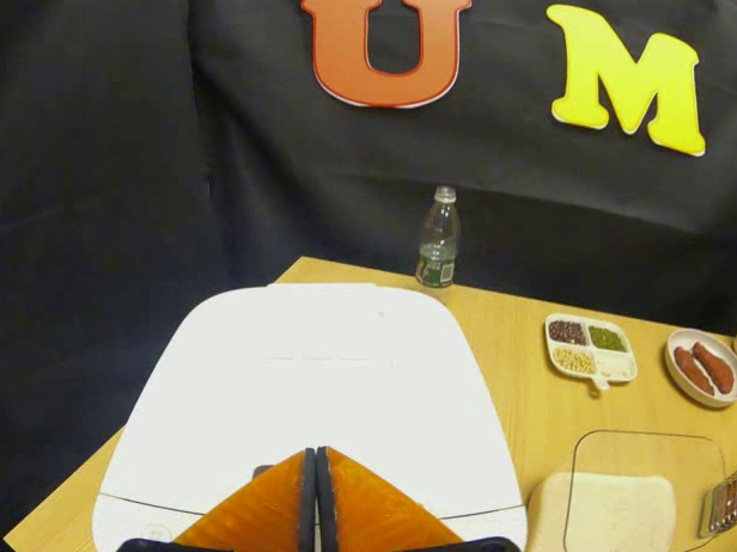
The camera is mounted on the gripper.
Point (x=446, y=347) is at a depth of 0.27 metres.
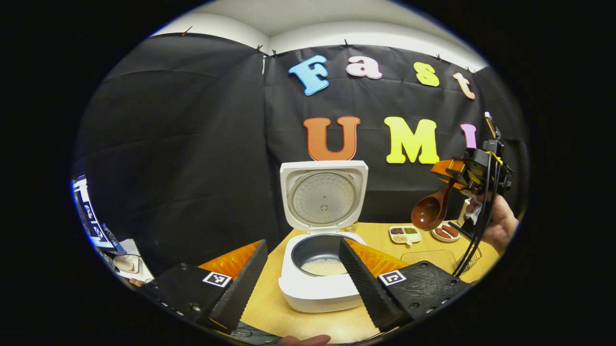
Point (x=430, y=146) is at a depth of 0.65 metres.
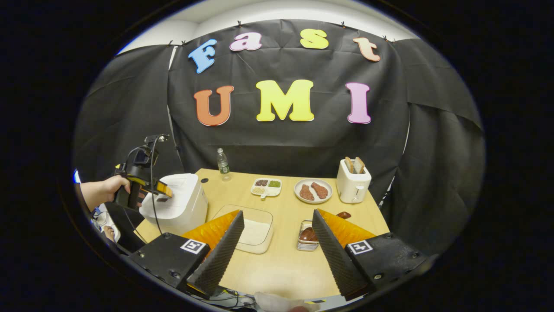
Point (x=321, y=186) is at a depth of 0.72 metres.
